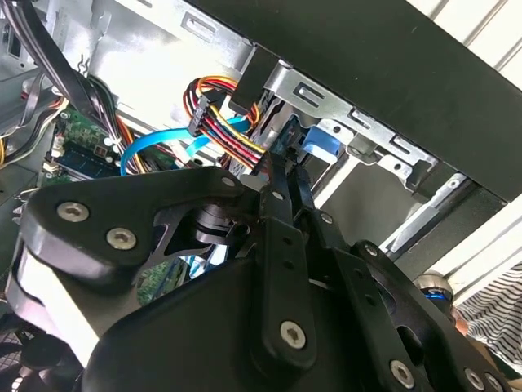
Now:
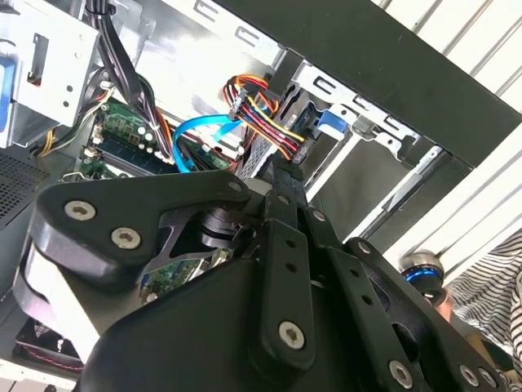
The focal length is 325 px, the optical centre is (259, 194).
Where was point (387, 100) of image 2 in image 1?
[393, 115]
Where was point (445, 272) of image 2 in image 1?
[454, 294]
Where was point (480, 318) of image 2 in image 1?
[488, 335]
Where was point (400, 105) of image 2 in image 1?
[411, 121]
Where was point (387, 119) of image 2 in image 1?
[393, 140]
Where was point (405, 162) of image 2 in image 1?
[417, 194]
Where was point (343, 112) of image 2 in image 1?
[336, 129]
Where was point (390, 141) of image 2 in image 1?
[397, 166]
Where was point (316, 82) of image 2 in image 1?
[298, 91]
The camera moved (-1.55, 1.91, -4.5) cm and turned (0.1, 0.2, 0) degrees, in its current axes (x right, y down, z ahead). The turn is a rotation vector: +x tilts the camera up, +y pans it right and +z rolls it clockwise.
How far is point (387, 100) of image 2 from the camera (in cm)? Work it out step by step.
Same point in image 1: (393, 115)
Lens distortion: small
Without the rotation = (393, 115) rotated by (-0.1, -0.2, 0) degrees = (392, 116)
Parallax in y = 116 - 100 = 16 px
Pixels from centre = 116 - 194 = -78 px
Depth = (focal length * move down - pixels from centre * move ahead) / parallax = (325 * 1.91 - (-78) * (-4.5)) / 16 = (620.75 - 351) / 16 = 269.75 / 16 = 16.9 cm
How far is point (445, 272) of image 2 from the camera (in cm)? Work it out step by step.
Same point in image 1: (454, 294)
Lens distortion: small
Without the rotation = (454, 294) rotated by (-0.1, -0.2, 0) degrees = (453, 294)
Parallax in y = 294 - 272 = 22 px
Pixels from centre = 294 - 194 = 100 px
Depth = (focal length * move down - pixels from centre * move ahead) / parallax = (325 * 1.91 - 100 * (-4.5)) / 22 = (620.75 - (-450)) / 22 = 1070.75 / 22 = 48.7 cm
